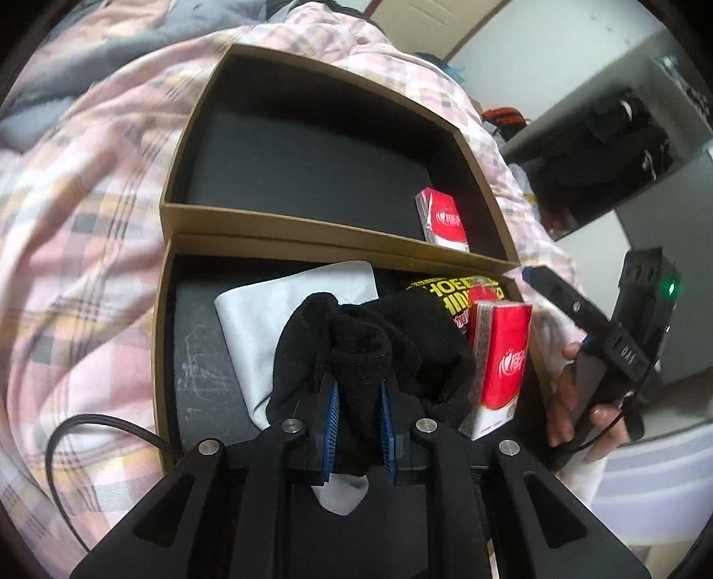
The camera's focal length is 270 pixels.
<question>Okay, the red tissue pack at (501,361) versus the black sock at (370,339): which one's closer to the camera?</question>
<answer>black sock</answer>
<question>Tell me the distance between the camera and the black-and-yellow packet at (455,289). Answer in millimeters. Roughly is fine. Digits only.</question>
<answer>200</answer>
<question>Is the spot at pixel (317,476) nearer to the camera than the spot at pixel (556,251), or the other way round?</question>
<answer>spot at pixel (317,476)</answer>
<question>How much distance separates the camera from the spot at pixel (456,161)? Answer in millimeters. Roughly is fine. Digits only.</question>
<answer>307</answer>
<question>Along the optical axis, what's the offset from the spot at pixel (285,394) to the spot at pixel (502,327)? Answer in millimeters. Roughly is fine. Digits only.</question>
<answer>37</answer>
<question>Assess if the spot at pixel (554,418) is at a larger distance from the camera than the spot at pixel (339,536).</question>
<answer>yes</answer>
